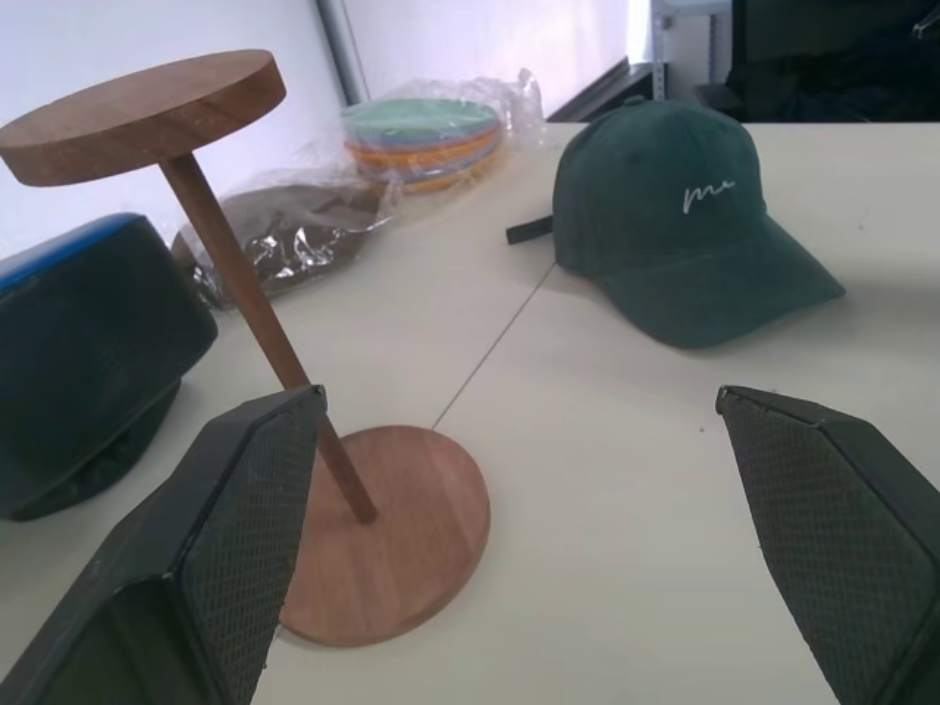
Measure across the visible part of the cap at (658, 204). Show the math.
True span ≈ 22.3 cm
Edges: (569, 145), (808, 305)
Span in pixels = √((808 - 569)² + (305 - 145)²) = 288 px
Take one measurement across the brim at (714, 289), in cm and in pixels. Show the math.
True span ≈ 13.7 cm
Edges: (631, 318), (813, 257)
Span in pixels = √((813 - 631)² + (318 - 257)²) = 192 px
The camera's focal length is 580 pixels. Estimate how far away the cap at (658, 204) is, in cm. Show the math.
Depth = focal length · true span / span in pixels = 580 · 22.3 / 288 = 44.9 cm
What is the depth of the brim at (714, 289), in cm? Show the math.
Depth = focal length · true span / span in pixels = 580 · 13.7 / 192 = 41.4 cm
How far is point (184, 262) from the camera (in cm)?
54.1
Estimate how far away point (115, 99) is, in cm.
18.4
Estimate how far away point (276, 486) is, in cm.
7.8
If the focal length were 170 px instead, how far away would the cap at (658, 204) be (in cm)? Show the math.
Depth = focal length · true span / span in pixels = 170 · 22.3 / 288 = 13.2 cm
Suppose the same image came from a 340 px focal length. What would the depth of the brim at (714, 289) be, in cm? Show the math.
Depth = focal length · true span / span in pixels = 340 · 13.7 / 192 = 24.3 cm
